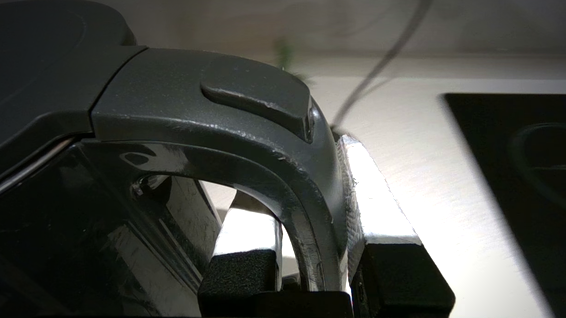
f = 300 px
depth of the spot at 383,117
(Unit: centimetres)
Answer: About 52.0cm
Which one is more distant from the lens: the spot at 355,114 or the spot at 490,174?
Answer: The spot at 355,114
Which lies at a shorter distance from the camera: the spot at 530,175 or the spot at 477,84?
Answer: The spot at 530,175
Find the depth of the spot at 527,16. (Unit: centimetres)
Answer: About 49.3cm
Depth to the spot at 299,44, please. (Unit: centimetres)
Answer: About 53.6cm
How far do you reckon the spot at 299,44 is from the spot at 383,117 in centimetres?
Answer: About 19.7cm
